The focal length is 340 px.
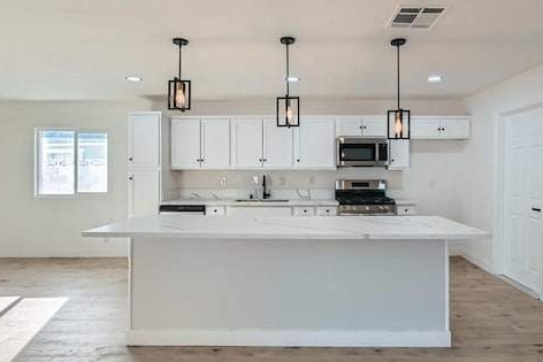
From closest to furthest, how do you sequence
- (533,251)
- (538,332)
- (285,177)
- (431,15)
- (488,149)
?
(431,15)
(538,332)
(533,251)
(488,149)
(285,177)

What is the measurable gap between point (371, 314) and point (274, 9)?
7.54 feet

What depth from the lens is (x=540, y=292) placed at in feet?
10.6

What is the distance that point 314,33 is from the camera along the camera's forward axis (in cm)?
255

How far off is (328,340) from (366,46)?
240 centimetres

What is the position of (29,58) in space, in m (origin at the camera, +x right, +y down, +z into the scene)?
(-2.28, -1.17, 3.38)

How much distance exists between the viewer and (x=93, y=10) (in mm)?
2325

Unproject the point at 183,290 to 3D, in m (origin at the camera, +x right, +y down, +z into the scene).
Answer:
(-0.66, 0.84, 2.70)

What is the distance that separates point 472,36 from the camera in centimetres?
251

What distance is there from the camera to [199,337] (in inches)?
105

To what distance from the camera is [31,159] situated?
5.52 metres

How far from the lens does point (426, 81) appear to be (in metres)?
3.85

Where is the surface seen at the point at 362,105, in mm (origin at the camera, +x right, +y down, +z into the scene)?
(1405, -1160, 4994)

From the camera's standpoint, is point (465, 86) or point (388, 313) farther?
point (465, 86)

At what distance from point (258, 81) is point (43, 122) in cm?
369

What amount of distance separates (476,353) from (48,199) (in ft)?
19.4

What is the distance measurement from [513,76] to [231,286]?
3.77 m

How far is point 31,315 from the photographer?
3.34 metres

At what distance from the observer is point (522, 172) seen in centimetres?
360

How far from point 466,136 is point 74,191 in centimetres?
600

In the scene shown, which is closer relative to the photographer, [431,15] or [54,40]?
[431,15]

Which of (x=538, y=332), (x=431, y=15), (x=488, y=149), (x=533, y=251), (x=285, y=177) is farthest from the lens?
(x=285, y=177)

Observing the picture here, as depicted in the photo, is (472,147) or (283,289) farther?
(472,147)
